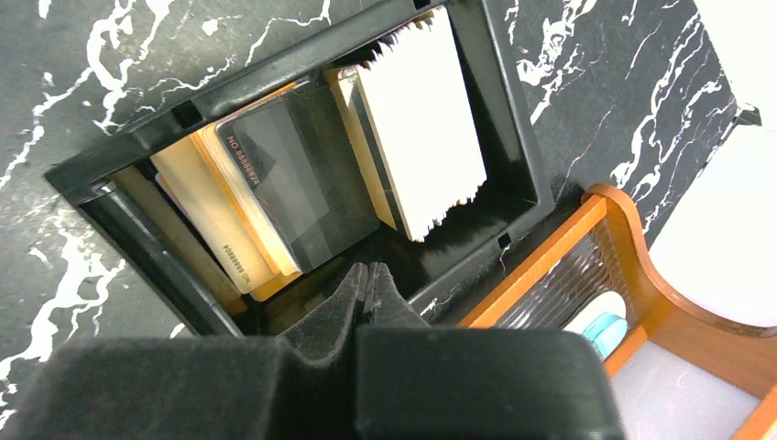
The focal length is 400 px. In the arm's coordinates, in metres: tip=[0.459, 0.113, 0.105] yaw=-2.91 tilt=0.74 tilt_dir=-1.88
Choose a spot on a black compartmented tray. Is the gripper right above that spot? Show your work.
Black compartmented tray: pixel (432, 266)
Spot straight below the gripper: (314, 225)
Error right in the image: about 0.046 m
Error up in the image: about -0.015 m
Image right, in the arm's axes = (cos(yaw), sin(yaw)) = (cos(-2.91), sin(-2.91)) = (-0.973, -0.230)
Image up, in the arm's axes = (-sin(yaw), cos(yaw)) = (0.230, -0.973)
Move = error right * image right + error up * image up = 0.046 * (-0.973, -0.230) + (-0.015) * (0.230, -0.973) = (-0.048, 0.004) m
Goal = tip + move = (0.459, 0.113) + (-0.048, 0.004) = (0.411, 0.117) m
Length of the move = sqrt((-0.048)^2 + 0.004^2) = 0.048 m
Lined up (within 0.02 m)? 0.048 >= 0.02, so no
